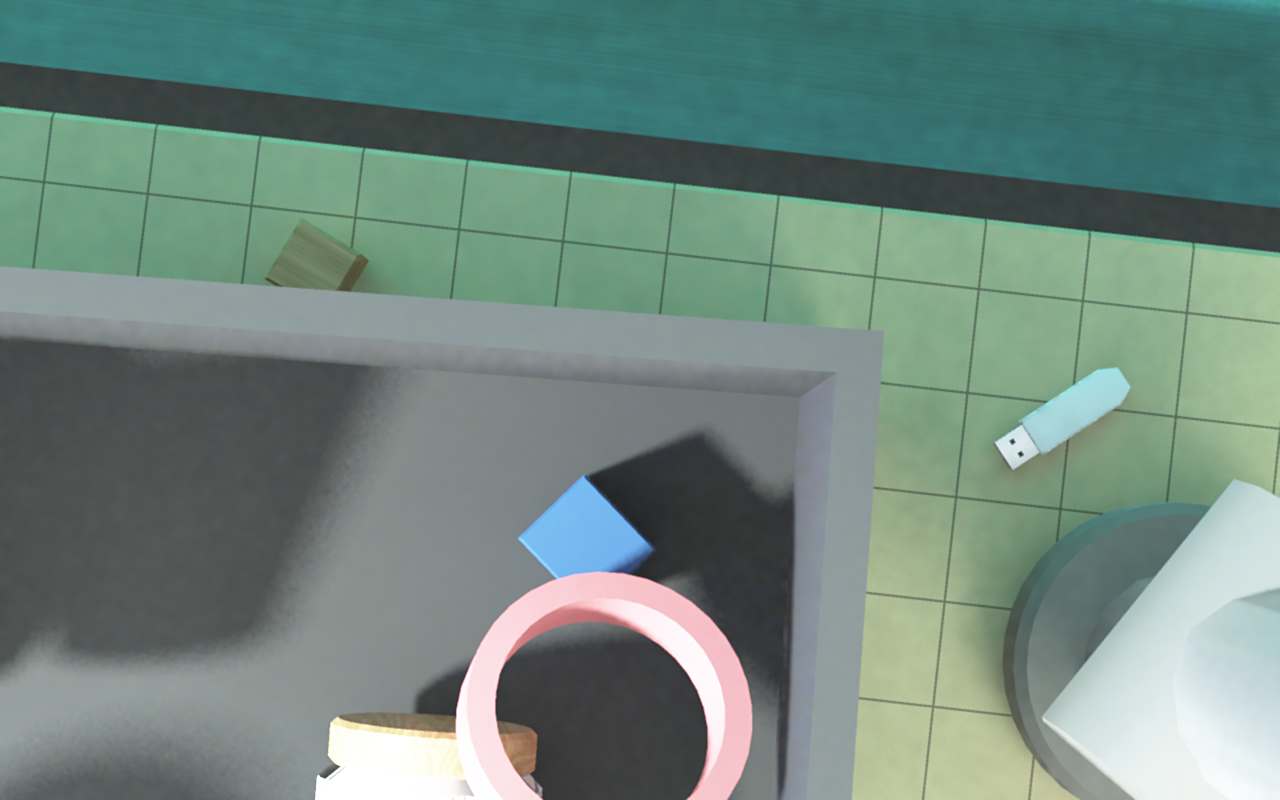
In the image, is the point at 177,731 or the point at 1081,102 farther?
the point at 1081,102

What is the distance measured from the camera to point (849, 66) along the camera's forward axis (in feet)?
4.14

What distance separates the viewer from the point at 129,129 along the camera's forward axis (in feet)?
3.02

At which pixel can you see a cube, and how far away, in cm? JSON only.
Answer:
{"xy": [316, 261], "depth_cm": 89.4}

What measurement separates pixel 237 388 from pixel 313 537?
0.197ft

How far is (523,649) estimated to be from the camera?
91.0 centimetres

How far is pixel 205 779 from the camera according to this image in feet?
2.98

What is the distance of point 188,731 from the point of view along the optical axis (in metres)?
0.91

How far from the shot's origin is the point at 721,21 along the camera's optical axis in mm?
1185

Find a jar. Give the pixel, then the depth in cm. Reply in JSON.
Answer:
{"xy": [410, 758], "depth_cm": 83.6}

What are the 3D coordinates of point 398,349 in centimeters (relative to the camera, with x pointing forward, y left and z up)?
(79.5, 7.5, 1.6)

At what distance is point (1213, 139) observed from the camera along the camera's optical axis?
1352mm

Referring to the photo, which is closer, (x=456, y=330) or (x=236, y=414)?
(x=456, y=330)

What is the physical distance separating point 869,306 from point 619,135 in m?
0.67

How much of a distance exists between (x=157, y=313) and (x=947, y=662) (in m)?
0.32

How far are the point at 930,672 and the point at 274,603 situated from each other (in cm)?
23.6

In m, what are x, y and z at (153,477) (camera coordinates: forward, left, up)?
(0.912, 0.174, -0.028)

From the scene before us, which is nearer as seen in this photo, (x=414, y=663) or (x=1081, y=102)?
(x=414, y=663)

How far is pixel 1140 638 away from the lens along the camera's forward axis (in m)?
0.76
